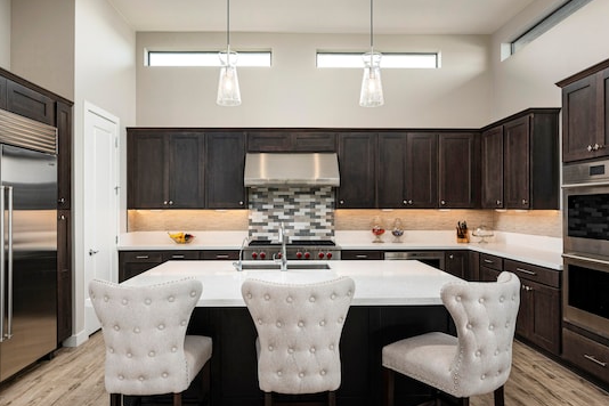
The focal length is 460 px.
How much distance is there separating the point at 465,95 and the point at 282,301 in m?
5.11

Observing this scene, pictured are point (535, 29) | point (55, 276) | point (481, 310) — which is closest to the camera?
point (481, 310)

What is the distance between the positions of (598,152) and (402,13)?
118 inches

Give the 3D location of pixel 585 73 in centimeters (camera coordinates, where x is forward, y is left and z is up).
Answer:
(349, -209, 96)

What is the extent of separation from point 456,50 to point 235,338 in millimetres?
5095

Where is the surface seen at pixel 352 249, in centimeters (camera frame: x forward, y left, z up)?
(554, -58, -55)

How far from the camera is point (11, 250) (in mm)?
3336

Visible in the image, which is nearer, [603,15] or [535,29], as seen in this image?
[603,15]

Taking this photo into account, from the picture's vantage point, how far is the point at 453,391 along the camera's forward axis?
2151mm

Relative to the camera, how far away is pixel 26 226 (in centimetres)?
352

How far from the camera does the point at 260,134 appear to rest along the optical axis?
5.83 m

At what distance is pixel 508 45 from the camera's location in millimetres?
5906

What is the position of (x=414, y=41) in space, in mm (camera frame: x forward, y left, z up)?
(6188, -1458, 2140)

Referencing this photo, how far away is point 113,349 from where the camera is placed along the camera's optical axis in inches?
83.0

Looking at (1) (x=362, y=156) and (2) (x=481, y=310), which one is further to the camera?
(1) (x=362, y=156)

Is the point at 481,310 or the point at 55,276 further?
the point at 55,276

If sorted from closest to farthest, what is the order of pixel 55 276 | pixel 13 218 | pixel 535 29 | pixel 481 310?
1. pixel 481 310
2. pixel 13 218
3. pixel 55 276
4. pixel 535 29

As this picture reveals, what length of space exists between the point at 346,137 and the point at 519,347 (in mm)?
3025

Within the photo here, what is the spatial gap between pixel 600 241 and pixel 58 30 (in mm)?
4881

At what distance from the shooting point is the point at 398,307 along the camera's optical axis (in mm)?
2806

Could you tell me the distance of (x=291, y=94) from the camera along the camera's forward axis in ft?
20.1

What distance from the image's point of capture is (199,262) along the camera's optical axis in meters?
3.79

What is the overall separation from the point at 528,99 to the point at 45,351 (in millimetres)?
5458
